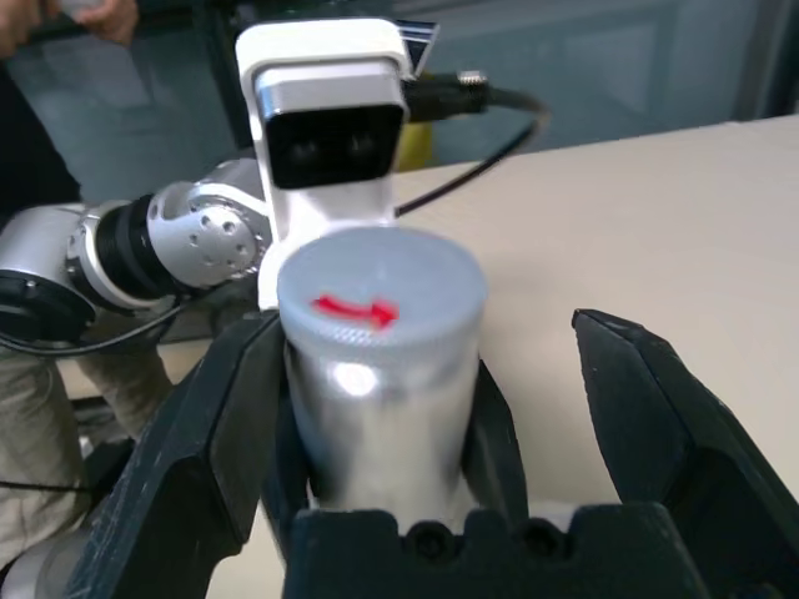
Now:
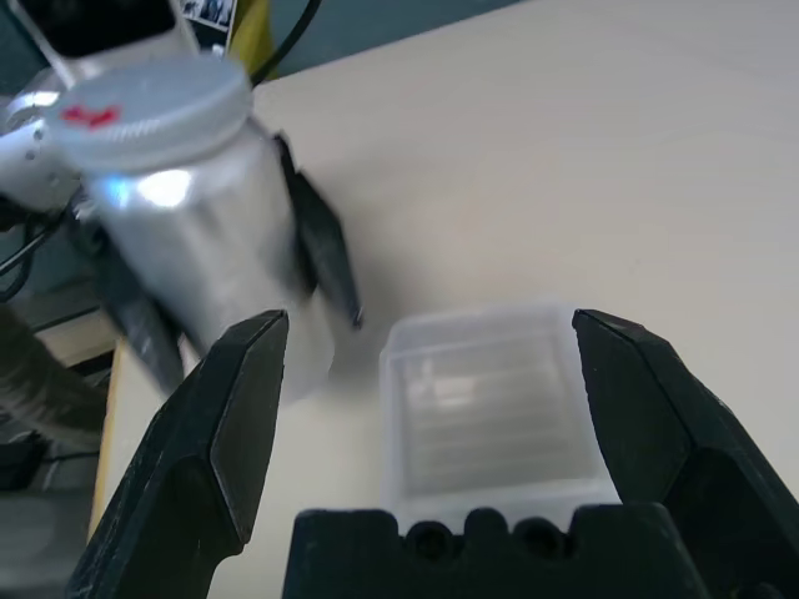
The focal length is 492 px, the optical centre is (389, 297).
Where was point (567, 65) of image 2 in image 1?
[748, 200]
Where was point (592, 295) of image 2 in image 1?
hidden
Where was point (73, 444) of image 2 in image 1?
hidden
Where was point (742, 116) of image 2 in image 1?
out of view
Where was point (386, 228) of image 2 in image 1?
[517, 351]
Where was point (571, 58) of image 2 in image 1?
[753, 193]
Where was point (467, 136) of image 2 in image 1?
[622, 262]
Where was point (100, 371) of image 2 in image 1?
hidden
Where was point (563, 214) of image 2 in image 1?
[736, 382]
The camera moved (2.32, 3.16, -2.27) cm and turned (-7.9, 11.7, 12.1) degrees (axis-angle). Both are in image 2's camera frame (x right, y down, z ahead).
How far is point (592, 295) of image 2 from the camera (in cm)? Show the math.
In image 1: hidden, so can't triangulate
Depth ~ 30.3 cm
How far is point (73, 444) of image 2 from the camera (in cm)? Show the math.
In image 1: hidden, so can't triangulate
Depth ~ 110.9 cm
